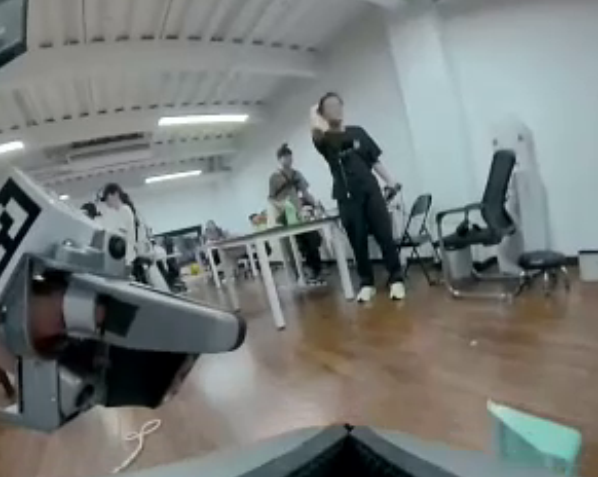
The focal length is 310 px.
From where the picture was taken, the pan @ (537,436) is about 0.44 m away.
From where the picture was taken, point (409,344) is about 1.48 m away.
From where the picture was taken, point (438,395) is about 0.99 m away.
From where the picture was taken, point (477,159) is about 2.48 m away.
From where the picture was taken, point (508,360) is about 1.05 m away.
